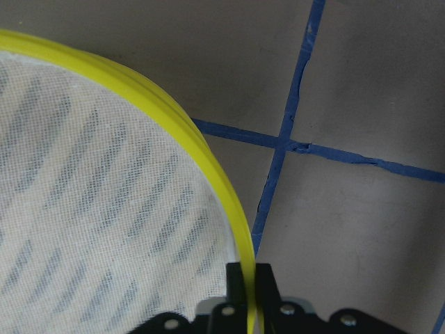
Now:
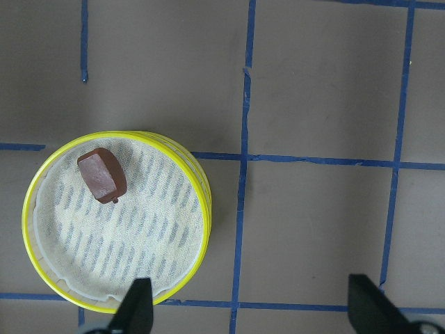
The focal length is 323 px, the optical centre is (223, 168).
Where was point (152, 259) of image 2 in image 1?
out of view
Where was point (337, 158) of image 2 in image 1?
[423, 168]
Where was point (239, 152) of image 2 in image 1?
[276, 133]
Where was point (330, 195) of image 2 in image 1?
[398, 225]
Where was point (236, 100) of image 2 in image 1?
[291, 35]
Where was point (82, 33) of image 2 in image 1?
out of view
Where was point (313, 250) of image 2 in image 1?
[353, 302]
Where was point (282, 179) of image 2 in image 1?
[335, 190]
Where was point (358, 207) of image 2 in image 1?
[430, 246]
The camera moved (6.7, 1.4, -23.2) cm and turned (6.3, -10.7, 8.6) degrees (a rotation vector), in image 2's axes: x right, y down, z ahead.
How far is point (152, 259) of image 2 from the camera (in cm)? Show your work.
In image 1: out of view, so can't triangulate
Depth by eye ≈ 42.1 cm
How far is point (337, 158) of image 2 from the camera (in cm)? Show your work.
In image 1: (423, 168)
Lens distortion: small
With the camera's turn undone = (423, 168) rotated by (-6.3, 10.7, -8.6) degrees = (519, 167)
Shift in x = 519 - 337 = 182 px
Pixels from centre = 519 - 223 = 296 px
Depth = (focal length × move right - pixels from centre × move ahead) / shift = (323 × 6.7 - 296 × (-23.2)) / 182 = (2164.1 - (-6867.2)) / 182 = 9031.3 / 182 = 49.6 cm
